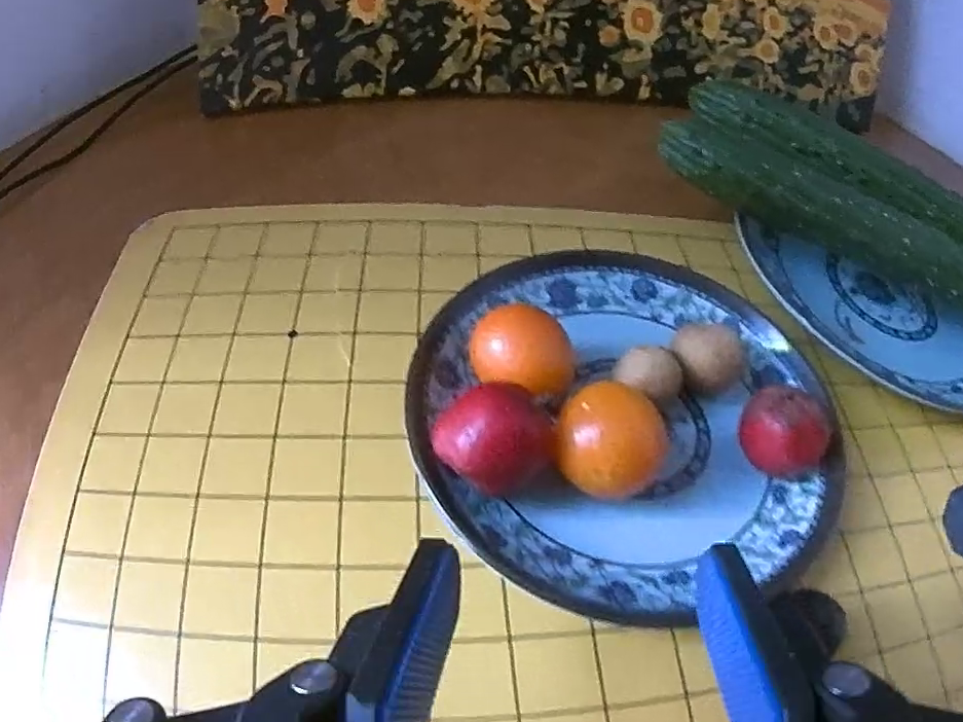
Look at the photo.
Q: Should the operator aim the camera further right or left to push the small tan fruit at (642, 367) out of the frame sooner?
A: Left
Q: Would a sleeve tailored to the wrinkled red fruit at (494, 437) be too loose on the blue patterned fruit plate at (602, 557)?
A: No
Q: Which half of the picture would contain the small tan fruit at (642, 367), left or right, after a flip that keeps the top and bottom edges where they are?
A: Left
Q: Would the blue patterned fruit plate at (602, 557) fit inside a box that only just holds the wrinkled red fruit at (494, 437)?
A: No
